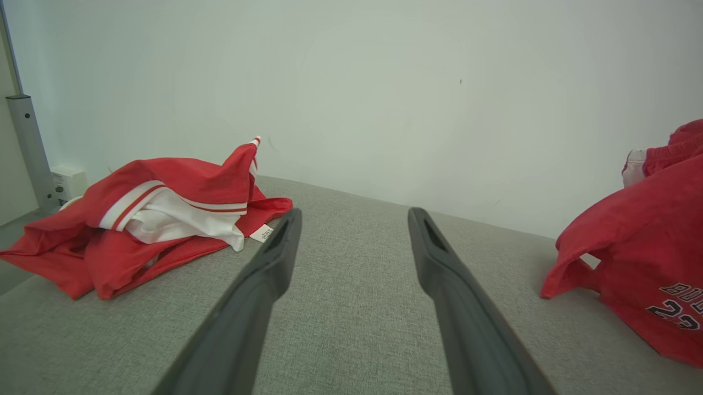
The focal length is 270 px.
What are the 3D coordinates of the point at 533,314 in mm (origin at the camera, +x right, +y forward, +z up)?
(189, 266, -129)

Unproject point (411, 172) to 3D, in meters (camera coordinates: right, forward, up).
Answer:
(0.144, 0.612, 0.037)

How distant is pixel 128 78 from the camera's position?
607 mm

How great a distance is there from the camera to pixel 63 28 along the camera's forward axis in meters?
0.582

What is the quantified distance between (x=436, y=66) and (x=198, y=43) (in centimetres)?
50.4

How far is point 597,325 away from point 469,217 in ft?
1.232

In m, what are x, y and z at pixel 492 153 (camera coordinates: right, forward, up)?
(0.314, 0.581, 0.076)

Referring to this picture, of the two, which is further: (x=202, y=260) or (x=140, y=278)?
(x=202, y=260)

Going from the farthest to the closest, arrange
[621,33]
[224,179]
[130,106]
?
[130,106]
[621,33]
[224,179]

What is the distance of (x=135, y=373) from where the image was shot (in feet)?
0.561

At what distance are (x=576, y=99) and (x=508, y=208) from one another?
0.264m

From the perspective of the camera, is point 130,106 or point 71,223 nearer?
point 71,223

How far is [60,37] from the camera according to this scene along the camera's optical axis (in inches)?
23.23

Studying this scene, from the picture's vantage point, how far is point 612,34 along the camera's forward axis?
19.11 inches

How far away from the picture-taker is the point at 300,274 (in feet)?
0.872

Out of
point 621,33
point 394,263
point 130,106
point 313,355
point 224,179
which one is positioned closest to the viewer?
point 313,355

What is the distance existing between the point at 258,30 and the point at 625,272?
689 mm

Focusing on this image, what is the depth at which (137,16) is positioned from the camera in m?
0.560

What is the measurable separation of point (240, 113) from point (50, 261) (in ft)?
1.490

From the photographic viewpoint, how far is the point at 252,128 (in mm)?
616

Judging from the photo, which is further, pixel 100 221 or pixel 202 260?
pixel 202 260

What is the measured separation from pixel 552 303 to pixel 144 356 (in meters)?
0.384

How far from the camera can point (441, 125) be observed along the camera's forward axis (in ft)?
1.876
